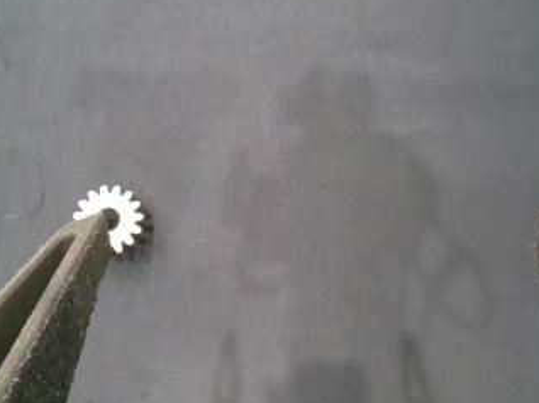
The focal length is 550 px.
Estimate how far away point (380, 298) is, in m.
0.335
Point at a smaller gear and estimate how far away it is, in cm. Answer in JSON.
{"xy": [133, 231], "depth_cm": 32.4}
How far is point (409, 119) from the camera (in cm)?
35.4
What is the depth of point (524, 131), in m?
0.349
